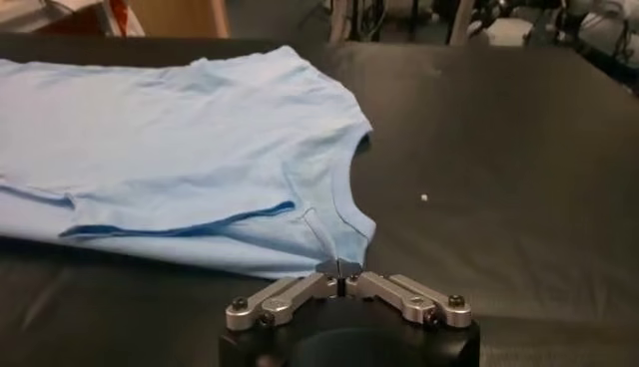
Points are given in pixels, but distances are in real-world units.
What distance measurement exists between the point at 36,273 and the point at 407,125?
0.367m

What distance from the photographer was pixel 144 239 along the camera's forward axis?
238 mm

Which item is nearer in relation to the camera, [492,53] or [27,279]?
[27,279]

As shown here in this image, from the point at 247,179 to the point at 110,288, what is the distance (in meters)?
0.131

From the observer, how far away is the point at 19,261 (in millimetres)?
248

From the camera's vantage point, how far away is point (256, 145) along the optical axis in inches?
13.05

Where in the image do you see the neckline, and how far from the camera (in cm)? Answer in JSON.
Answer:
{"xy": [342, 189], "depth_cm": 28.5}

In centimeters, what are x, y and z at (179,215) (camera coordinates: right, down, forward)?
(-11.1, 2.1, 25.5)

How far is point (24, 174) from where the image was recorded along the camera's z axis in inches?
12.10

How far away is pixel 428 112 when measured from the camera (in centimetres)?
40.1

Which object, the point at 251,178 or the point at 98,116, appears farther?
the point at 98,116

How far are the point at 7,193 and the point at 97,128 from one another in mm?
116

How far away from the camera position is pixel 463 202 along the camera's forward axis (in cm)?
28.8

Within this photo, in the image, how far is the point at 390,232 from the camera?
10.42 inches

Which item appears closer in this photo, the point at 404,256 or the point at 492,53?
the point at 404,256

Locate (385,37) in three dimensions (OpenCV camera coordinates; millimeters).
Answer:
(576, -1353, 2917)

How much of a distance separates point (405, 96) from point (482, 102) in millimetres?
97

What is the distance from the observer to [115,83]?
446mm
